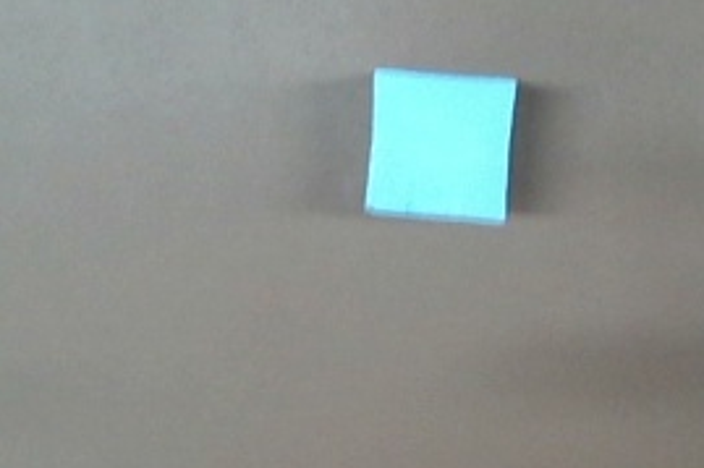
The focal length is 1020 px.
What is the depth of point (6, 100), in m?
0.475
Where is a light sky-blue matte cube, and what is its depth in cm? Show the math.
Pixel: (438, 124)
Edges: (435, 219), (446, 73)
Span in pixels = √((446 - 435)² + (219 - 73)²) = 146 px
Real span ≈ 6.1 cm
Depth = focal length · real span / span in pixels = 1020 · 6.1 / 146 = 42.6 cm
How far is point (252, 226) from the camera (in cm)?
48.6
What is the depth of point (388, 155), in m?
0.426
